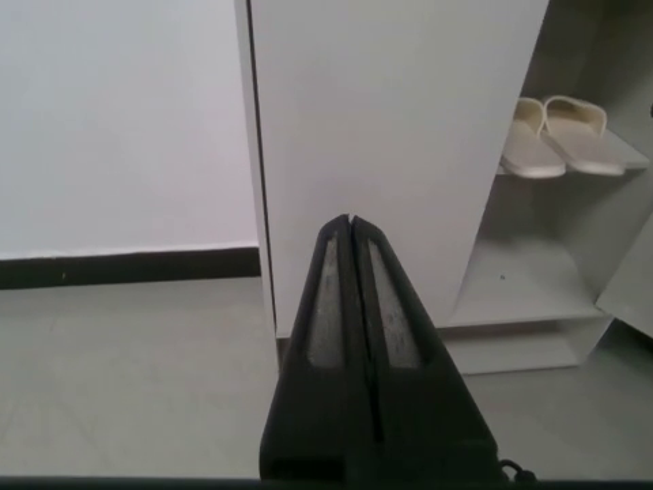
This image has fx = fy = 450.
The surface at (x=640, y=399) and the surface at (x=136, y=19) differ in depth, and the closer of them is the surface at (x=136, y=19).
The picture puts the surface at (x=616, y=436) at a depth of 74 centimeters.
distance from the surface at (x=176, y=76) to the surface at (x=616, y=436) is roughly 92 centimeters
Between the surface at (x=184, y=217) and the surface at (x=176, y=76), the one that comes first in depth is the surface at (x=176, y=76).
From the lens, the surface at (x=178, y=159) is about 77 centimeters away.
